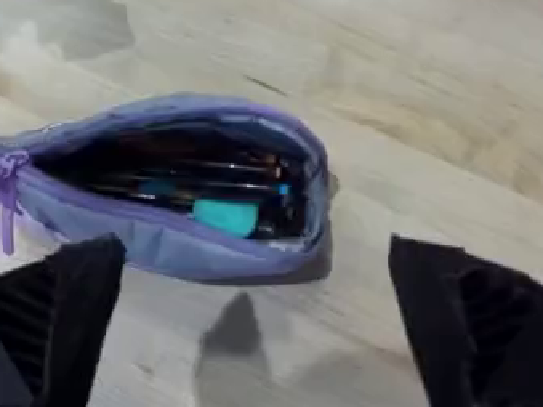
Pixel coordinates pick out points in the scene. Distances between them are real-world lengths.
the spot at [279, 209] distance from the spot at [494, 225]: 141 mm.
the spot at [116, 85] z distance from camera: 430 mm.
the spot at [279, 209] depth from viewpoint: 370 mm.
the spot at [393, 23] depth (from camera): 426 mm.
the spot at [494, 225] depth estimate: 387 mm.
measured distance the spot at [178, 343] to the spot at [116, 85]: 193 mm.
